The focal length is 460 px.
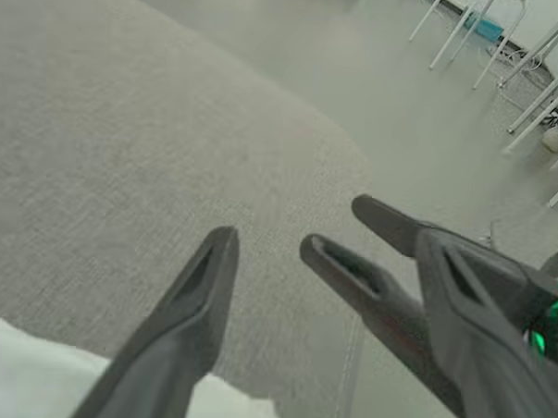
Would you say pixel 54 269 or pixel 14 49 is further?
pixel 14 49

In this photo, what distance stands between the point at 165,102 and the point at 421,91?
70.53 inches

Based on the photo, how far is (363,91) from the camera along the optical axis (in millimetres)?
1669

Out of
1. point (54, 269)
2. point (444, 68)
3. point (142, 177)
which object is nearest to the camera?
point (54, 269)

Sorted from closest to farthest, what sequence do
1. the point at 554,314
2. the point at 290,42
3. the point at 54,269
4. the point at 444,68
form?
the point at 554,314 < the point at 54,269 < the point at 290,42 < the point at 444,68

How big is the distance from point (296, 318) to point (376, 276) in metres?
0.132

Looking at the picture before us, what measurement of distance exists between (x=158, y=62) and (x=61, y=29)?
6.8 centimetres

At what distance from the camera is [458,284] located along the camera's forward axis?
88mm

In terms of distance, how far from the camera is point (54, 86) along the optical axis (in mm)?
279

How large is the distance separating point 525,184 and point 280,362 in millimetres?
1749

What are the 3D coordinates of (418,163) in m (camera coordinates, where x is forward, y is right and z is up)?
(1.454, 0.458, 0.150)

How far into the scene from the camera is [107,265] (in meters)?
0.209

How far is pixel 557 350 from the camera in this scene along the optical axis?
13.7 centimetres

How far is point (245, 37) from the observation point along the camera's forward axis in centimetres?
158.4

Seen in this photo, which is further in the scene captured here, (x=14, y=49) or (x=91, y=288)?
(x=14, y=49)

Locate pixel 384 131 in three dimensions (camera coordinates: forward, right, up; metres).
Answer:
(1.515, 0.358, 0.261)

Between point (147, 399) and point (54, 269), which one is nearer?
point (147, 399)

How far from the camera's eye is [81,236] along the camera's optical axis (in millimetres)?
214

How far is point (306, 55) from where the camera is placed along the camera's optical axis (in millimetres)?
1677

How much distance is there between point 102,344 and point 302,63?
1545 mm

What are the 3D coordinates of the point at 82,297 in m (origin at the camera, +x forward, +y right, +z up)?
(0.194, -0.082, -0.037)

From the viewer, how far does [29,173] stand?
22.5 cm

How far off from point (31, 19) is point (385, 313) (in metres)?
0.325
